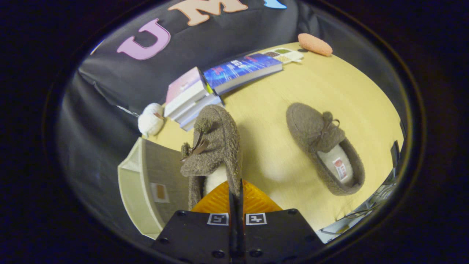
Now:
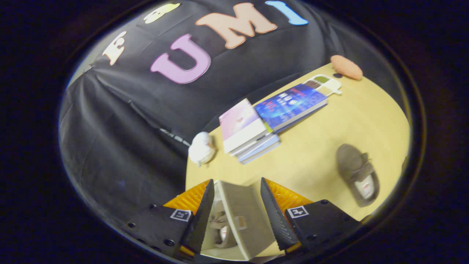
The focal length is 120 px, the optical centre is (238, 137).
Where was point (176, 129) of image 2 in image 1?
[131, 105]
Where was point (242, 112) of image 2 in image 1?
[188, 77]
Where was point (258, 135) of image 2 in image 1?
[197, 95]
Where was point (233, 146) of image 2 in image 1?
[172, 109]
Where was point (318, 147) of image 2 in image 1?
[266, 109]
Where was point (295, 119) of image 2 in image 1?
[241, 81]
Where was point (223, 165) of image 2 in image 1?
[169, 134]
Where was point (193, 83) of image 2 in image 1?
[152, 59]
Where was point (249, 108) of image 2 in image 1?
[196, 73]
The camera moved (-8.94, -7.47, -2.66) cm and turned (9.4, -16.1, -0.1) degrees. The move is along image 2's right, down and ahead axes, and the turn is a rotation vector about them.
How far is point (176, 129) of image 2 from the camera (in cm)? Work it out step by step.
Same point in image 1: (131, 105)
Lens distortion: too large to triangulate
Depth ≈ 82.4 cm
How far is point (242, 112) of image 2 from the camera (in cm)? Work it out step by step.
Same point in image 1: (188, 77)
Lens distortion: too large to triangulate
Depth ≈ 48.7 cm
